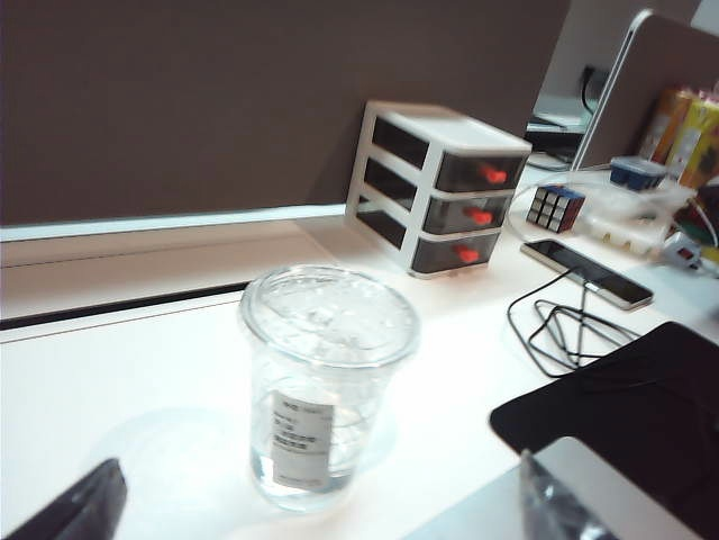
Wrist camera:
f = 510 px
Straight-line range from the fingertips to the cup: fourteen centimetres.
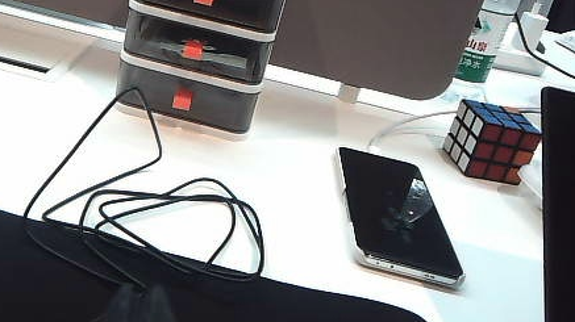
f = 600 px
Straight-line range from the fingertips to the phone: forty-one centimetres.
